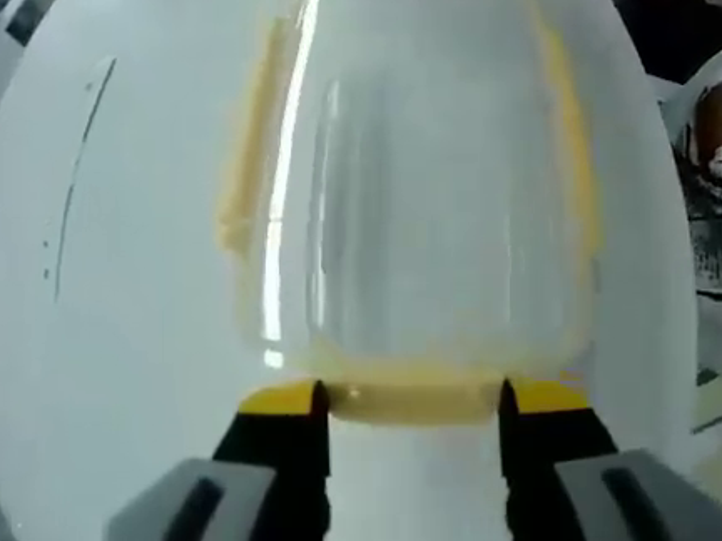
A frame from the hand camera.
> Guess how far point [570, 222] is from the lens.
Somewhere near 18.4 cm.
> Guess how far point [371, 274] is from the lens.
Somewhere near 20.3 cm.
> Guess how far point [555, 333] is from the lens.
Somewhere near 17.9 cm.
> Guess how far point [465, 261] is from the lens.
Somewhere near 19.4 cm.
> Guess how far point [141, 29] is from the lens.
Somewhere near 30.1 cm.
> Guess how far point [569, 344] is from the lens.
Somewhere near 17.7 cm.
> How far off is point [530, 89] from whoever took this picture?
Depth: 19.7 cm.
